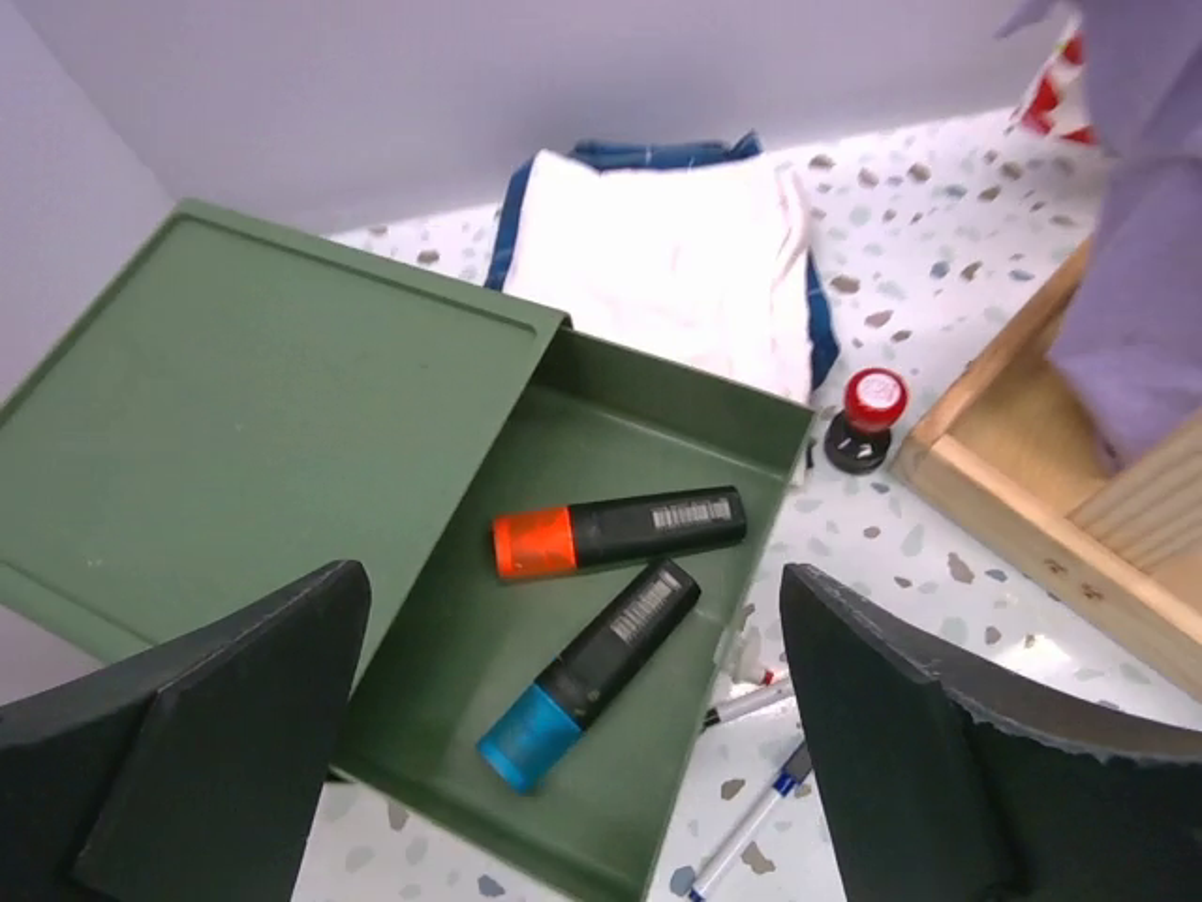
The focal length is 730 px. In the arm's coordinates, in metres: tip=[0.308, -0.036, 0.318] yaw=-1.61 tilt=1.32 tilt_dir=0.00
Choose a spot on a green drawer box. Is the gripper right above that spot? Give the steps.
Green drawer box: at (277, 403)
Spot straight below the gripper: (640, 702)
Gap right in the picture ≈ -0.134 m
Gap up in the picture ≈ 0.103 m
Picture right, in the arm's axes = (cos(yaw), sin(yaw)) = (cos(-1.61), sin(-1.61)) = (-0.039, -0.999)
Picture up, in the arm's axes = (-sin(yaw), cos(yaw)) = (0.999, -0.039)
Move = gap right * picture right + gap up * picture up = -0.134 * (-0.039, -0.999) + 0.103 * (0.999, -0.039) = (0.108, 0.130) m
New position = tip + move = (0.308, -0.036) + (0.108, 0.130) = (0.416, 0.094) m
Distance to move = sqrt(0.108^2 + 0.130^2) = 0.169 m
Lined up (within 0.02 m)? 0.169 >= 0.02, so no
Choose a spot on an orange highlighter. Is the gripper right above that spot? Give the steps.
Orange highlighter: at (556, 540)
Spot straight below the gripper: (640, 702)
Gap right in the picture ≈ -0.032 m
Gap up in the picture ≈ 0.062 m
Picture right, in the arm's axes = (cos(yaw), sin(yaw)) = (cos(-1.61), sin(-1.61)) = (-0.039, -0.999)
Picture up, in the arm's axes = (-sin(yaw), cos(yaw)) = (0.999, -0.039)
Move = gap right * picture right + gap up * picture up = -0.032 * (-0.039, -0.999) + 0.062 * (0.999, -0.039) = (0.063, 0.030) m
New position = tip + move = (0.308, -0.036) + (0.063, 0.030) = (0.371, -0.006) m
Distance to move = sqrt(0.063^2 + 0.030^2) = 0.070 m
Lined up (within 0.02 m)? 0.070 >= 0.02, so no
